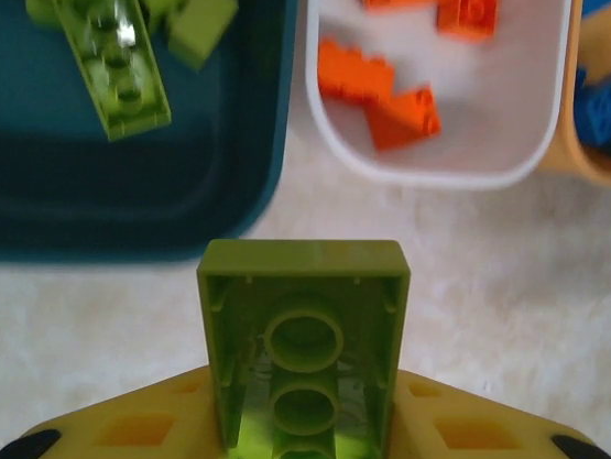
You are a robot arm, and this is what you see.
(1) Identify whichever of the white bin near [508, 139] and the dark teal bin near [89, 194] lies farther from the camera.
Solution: The white bin
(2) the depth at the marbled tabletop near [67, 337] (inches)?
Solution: Roughly 8.9 inches
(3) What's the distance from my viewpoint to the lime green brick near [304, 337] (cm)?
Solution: Roughly 7.6 centimetres
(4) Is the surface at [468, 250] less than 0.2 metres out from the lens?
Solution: Nope
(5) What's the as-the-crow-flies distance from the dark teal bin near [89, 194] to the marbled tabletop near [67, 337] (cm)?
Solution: Roughly 7.7 centimetres
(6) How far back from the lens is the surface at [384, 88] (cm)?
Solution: Roughly 24.5 centimetres
